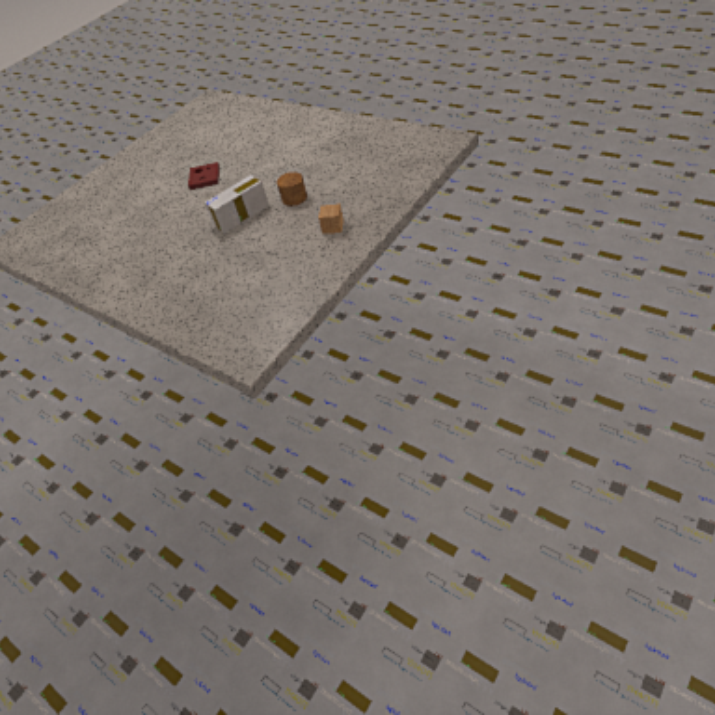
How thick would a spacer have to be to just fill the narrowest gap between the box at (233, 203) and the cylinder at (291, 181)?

3 centimetres

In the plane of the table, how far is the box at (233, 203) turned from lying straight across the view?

41°

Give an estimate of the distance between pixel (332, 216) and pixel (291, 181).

14 centimetres

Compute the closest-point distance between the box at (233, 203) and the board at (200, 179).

12 centimetres

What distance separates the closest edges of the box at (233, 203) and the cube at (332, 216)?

14 centimetres

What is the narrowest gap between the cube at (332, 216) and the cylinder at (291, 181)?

8 centimetres

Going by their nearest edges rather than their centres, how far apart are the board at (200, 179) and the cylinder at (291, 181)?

17 centimetres

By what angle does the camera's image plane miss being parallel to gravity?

48°

